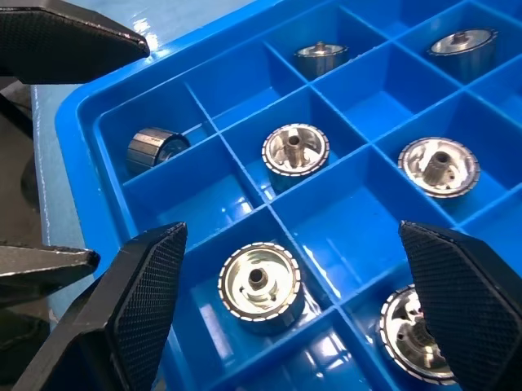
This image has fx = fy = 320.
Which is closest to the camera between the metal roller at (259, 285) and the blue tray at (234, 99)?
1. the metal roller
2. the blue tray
1. the metal roller
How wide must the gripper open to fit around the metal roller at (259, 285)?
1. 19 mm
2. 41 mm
2. 41 mm
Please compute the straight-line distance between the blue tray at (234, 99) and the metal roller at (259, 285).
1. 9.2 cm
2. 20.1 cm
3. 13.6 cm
3. 13.6 cm
